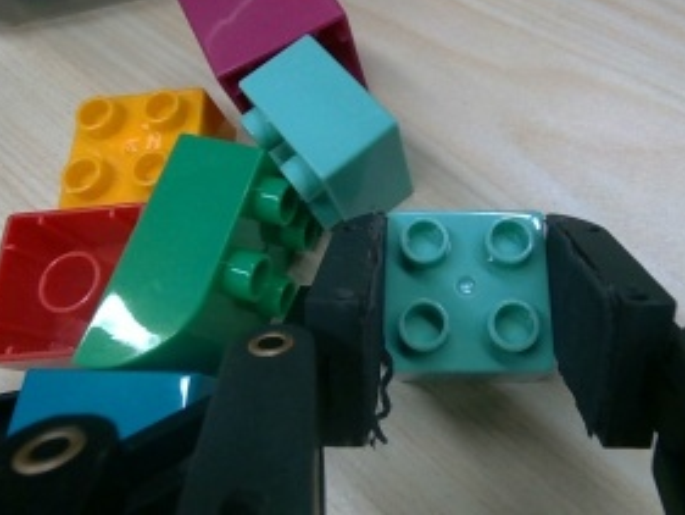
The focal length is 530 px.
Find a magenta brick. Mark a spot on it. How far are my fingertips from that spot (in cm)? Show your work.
Where the fingertips would meet: at (462, 262), depth ~ 11.2 cm
Magenta brick: at (252, 8), depth ~ 11.9 cm
Forward = object depth - fingertip depth = 11.9 - 11.2 = 0.7 cm
Right of the fingertips ~ -4.7 cm
Down from the fingertips ~ -5.7 cm
Straight-line distance = sqrt(forward**2 + right**2 + down**2) = sqrt(0.7**2 + (-4.7)**2 + (-5.7)**2) = 7.4 cm
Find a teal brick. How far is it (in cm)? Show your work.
Position in the image: (320, 123)
Opposite edges: (283, 171), (373, 100)
Apparent span = sqrt((373 - 283)**2 + (171 - 100)**2) = 115 px
Actual span ~ 2.3 cm
Depth = focal length * actual span / apparent span = 530 * 2.3 / 115 = 10.6 cm
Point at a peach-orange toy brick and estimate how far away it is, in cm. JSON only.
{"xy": [130, 128], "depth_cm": 12.5}
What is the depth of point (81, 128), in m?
0.121
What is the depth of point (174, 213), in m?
0.101
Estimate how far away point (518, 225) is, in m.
0.096
